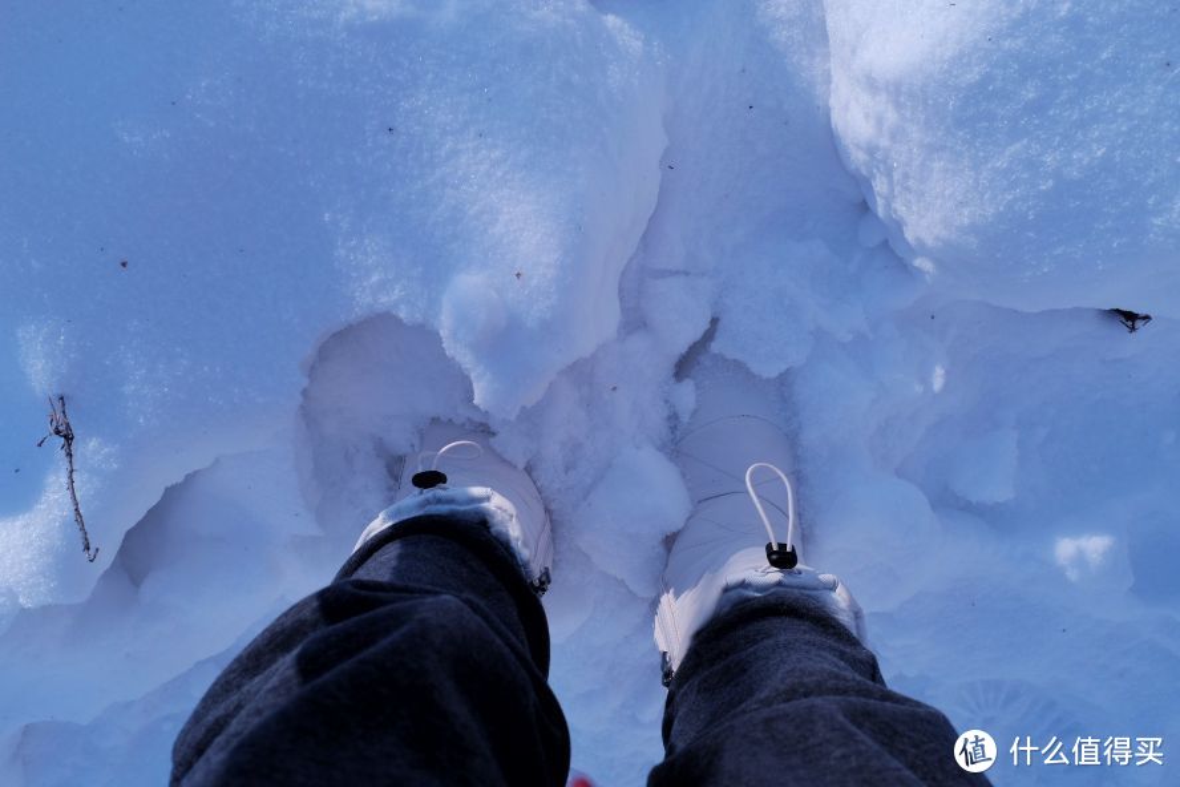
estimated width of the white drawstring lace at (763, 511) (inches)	1.1
